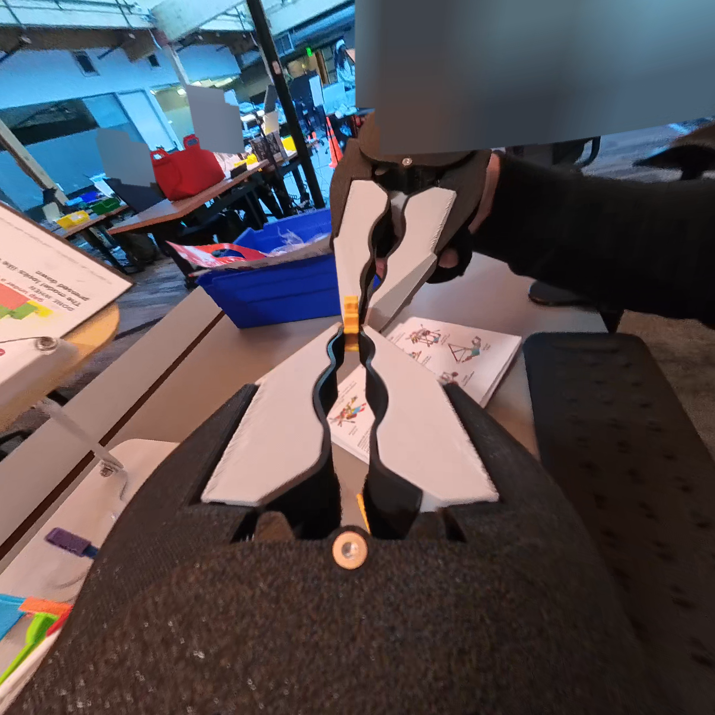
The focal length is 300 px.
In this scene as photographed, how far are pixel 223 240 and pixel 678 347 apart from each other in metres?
3.364

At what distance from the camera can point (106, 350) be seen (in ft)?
8.254

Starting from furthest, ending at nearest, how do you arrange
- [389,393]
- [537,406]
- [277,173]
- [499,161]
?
[277,173], [537,406], [499,161], [389,393]

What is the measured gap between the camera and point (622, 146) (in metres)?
2.647

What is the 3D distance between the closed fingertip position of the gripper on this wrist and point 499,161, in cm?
19.4

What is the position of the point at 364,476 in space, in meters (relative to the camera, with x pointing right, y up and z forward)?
(0.006, -0.106, 0.269)

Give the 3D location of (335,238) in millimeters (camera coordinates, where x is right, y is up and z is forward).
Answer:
(-13, 69, 174)

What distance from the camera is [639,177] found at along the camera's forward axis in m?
2.120

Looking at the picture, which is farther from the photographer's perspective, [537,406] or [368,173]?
[537,406]

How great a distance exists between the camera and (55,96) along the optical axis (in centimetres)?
483.9

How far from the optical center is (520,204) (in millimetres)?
244

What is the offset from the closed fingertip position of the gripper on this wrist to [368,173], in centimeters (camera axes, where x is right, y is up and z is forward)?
(0.7, 9.5, 2.9)

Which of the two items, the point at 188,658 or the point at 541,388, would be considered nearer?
the point at 188,658

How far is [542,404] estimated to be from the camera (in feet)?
0.845

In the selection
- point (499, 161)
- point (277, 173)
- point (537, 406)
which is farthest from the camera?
point (277, 173)

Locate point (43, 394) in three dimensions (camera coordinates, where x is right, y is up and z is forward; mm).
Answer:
(-233, -27, 222)

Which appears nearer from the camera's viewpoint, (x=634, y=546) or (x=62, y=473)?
(x=634, y=546)

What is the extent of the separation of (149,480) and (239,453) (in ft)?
0.064

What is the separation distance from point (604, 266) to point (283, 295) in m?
0.377

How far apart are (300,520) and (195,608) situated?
3.0 cm

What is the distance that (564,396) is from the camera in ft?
0.831

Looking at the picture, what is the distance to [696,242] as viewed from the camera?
0.241 metres

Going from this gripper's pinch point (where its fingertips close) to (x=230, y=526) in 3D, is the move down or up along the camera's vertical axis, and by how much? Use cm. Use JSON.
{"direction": "down", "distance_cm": 4.8}

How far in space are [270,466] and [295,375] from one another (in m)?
0.035

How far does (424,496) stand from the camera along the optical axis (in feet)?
0.211

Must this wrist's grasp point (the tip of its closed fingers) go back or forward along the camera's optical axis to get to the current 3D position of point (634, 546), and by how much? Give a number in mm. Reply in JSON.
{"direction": "forward", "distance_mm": 22}

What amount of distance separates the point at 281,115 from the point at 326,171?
94.7 centimetres
